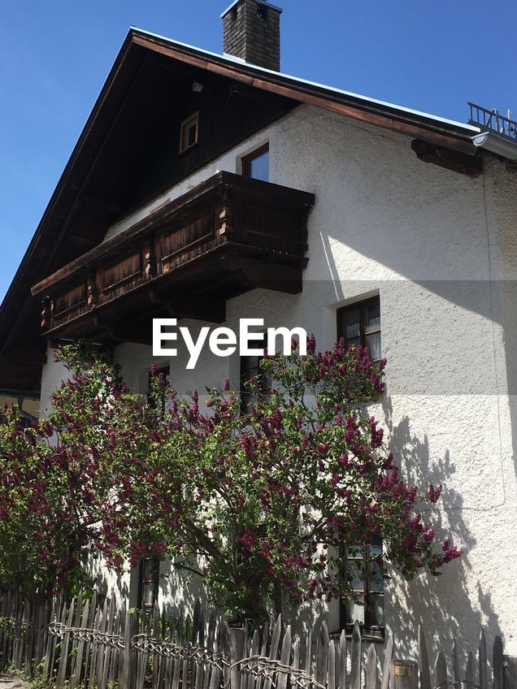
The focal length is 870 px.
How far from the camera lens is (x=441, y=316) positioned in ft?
29.2

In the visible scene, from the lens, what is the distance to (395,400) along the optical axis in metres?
9.23

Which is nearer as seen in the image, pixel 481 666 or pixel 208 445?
pixel 481 666

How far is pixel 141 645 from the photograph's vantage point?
32.5ft

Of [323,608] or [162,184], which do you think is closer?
[323,608]

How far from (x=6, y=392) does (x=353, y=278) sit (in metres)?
11.2

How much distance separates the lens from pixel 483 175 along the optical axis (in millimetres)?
8762

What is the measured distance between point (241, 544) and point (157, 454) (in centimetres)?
132

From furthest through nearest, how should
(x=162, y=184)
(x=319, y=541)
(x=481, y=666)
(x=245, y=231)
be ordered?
(x=162, y=184) > (x=245, y=231) > (x=319, y=541) > (x=481, y=666)

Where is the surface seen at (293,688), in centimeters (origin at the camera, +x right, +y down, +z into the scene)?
(30, 299, 764)

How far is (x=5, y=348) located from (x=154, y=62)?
6.79 m

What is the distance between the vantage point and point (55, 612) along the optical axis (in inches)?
456

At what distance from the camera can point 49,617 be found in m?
11.8

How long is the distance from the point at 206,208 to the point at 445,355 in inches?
142

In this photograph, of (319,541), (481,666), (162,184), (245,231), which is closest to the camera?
(481,666)

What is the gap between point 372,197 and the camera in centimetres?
1007

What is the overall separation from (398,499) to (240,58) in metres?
9.28

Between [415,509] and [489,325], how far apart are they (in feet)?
6.45

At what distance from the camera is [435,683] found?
7031 millimetres

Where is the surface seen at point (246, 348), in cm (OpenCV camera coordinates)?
(-16, 5, 1164)

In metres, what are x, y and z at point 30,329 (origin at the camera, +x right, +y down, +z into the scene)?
(-4.57, -0.30, 17.38)

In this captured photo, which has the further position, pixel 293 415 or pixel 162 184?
pixel 162 184

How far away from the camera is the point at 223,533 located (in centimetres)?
928
